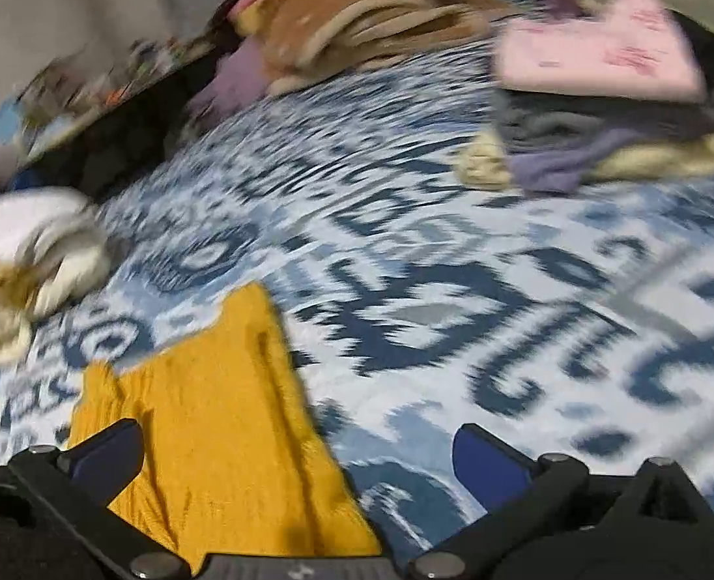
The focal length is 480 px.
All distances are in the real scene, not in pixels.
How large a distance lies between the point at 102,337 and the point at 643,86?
55.1 centimetres

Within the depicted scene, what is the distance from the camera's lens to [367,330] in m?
0.332

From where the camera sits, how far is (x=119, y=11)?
1.822 metres

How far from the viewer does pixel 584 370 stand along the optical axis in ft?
0.799

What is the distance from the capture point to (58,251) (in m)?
0.574

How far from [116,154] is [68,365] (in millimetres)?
1867

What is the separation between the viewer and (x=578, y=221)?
34.7 cm

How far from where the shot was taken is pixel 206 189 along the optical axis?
0.751m

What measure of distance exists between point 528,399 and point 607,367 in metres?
0.049

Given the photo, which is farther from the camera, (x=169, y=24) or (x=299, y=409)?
(x=169, y=24)

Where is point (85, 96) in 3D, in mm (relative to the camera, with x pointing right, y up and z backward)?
(-1077, 808, -1637)

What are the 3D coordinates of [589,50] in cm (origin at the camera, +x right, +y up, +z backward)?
(18.8, 18.8, -32.0)

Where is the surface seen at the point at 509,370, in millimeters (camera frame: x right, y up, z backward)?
(87, -44, -264)

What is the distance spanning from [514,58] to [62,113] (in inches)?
69.94

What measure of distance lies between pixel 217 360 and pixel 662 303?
299mm

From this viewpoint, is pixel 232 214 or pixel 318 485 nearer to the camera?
pixel 318 485

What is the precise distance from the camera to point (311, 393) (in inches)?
11.86

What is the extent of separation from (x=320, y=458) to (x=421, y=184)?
31.7 centimetres

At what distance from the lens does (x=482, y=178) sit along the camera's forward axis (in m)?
0.419

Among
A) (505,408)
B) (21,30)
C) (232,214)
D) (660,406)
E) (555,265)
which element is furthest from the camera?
(21,30)

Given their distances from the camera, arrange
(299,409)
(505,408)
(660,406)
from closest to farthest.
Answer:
(660,406) → (505,408) → (299,409)

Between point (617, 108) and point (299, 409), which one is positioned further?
point (617, 108)

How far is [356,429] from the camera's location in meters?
0.267
